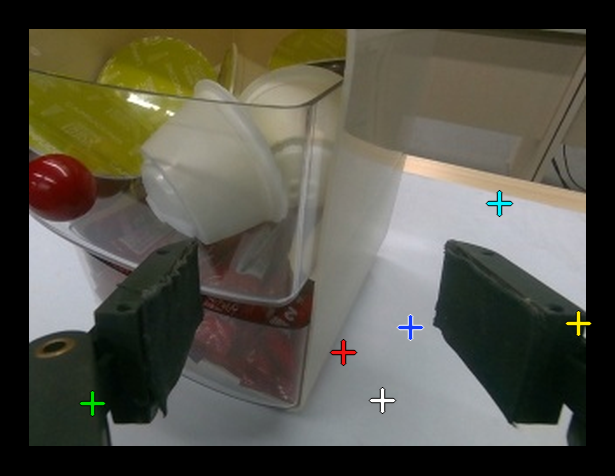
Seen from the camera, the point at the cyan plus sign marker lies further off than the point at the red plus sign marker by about 15.5 centimetres.
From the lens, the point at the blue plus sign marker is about 24.4 centimetres away.
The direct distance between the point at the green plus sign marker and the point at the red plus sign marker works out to 18.6 centimetres.
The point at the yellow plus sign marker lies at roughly 6.8 centimetres from the camera.
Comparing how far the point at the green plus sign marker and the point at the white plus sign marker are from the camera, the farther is the point at the white plus sign marker.
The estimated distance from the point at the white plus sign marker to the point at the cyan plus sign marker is 25.9 centimetres.
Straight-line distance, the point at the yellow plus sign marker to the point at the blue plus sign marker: 18.3 centimetres.
